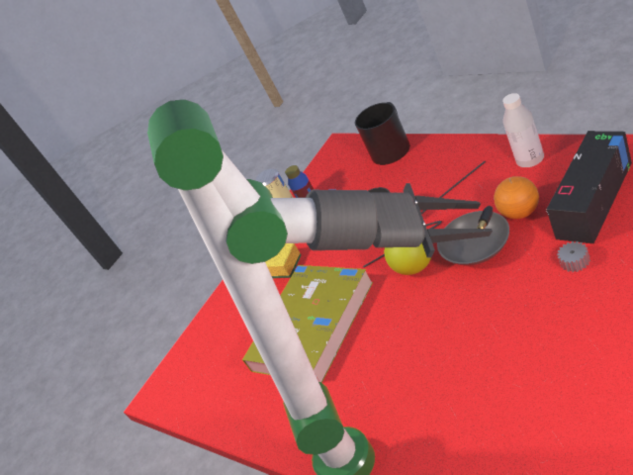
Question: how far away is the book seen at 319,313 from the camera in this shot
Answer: It's roughly 1.32 m from the lens.

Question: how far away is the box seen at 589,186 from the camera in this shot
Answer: It's roughly 1.22 m from the lens.

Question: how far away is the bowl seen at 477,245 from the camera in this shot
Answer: It's roughly 1.33 m from the lens.

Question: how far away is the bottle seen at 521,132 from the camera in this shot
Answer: It's roughly 1.37 m from the lens.

